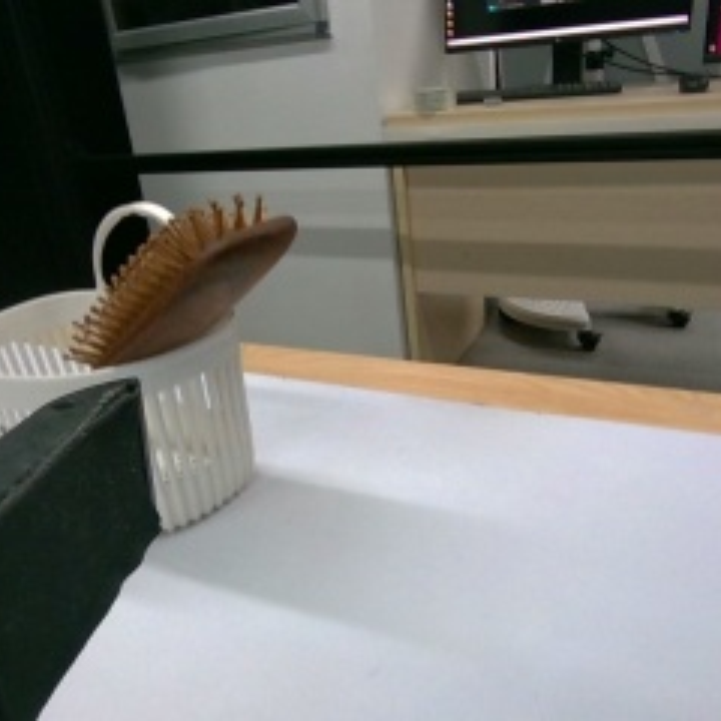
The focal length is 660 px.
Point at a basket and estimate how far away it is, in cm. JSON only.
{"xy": [184, 443], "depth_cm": 33.0}
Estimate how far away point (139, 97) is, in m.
1.668
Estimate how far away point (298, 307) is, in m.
1.751
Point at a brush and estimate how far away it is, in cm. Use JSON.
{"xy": [193, 268], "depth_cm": 26.4}
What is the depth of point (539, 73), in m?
2.058
